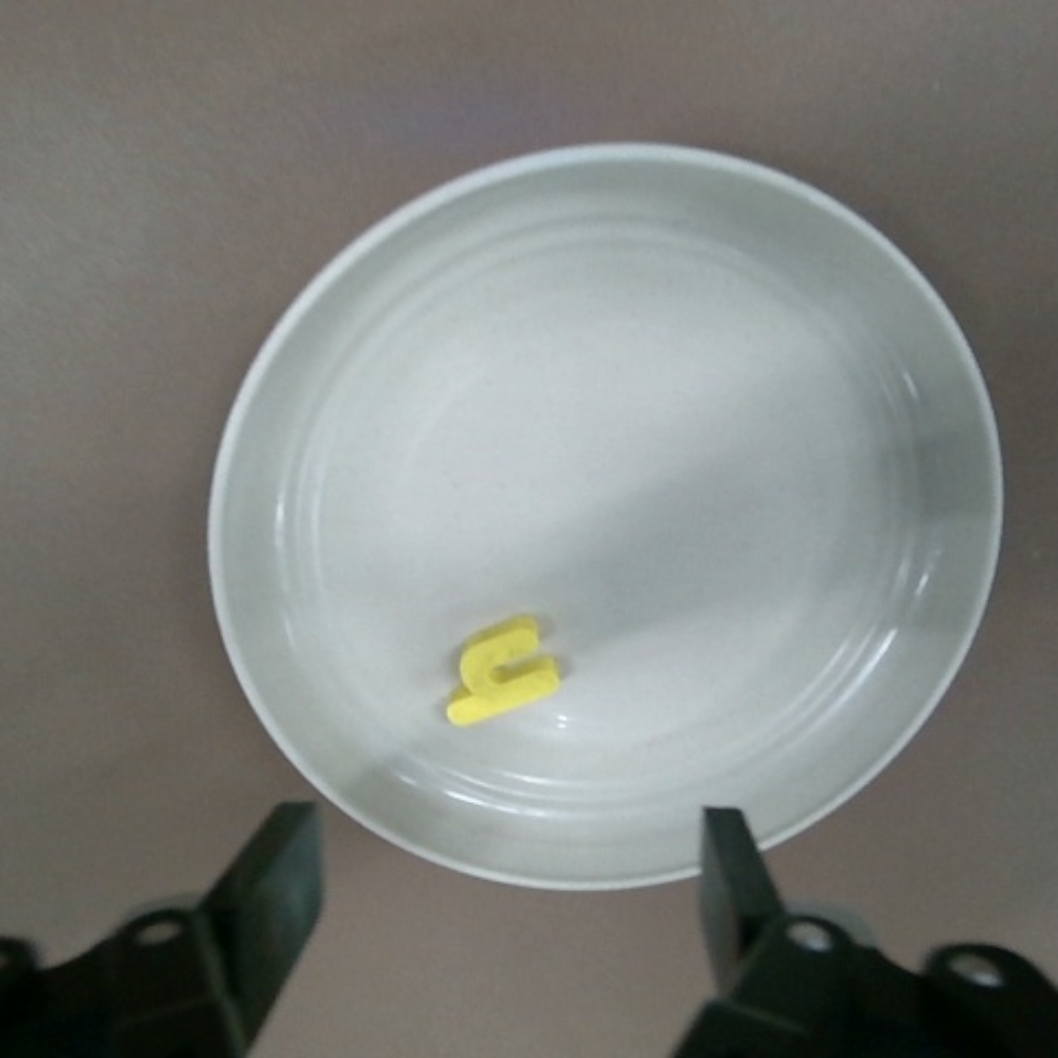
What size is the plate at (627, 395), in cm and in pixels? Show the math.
Real size ≈ 19.4 cm
Opposite edges: (210, 515), (999, 515)
Apparent size = 999 - 210 = 789 px
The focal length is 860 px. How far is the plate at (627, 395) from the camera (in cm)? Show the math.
Depth = focal length * real size / apparent size = 860 * 19.4 / 789 = 21.1 cm
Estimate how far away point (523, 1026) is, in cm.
29.8
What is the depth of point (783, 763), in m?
0.254
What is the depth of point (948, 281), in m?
0.221
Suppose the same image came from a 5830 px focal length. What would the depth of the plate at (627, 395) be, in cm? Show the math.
Depth = focal length * real size / apparent size = 5830 * 19.4 / 789 = 143.3 cm
